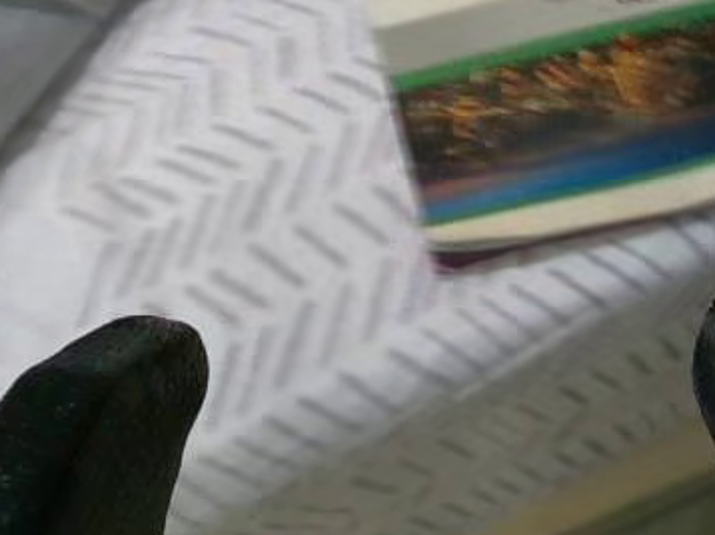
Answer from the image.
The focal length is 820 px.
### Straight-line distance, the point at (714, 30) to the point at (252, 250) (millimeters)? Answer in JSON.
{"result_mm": 231}

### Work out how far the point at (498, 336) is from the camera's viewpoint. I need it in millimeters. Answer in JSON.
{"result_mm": 330}

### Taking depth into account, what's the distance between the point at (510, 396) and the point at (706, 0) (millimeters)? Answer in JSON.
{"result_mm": 206}

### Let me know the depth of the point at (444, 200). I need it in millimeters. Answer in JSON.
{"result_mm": 346}

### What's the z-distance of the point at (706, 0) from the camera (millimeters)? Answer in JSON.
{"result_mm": 369}

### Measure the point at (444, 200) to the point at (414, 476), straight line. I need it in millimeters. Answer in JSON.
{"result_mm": 131}

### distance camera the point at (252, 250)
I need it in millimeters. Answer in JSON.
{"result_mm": 355}

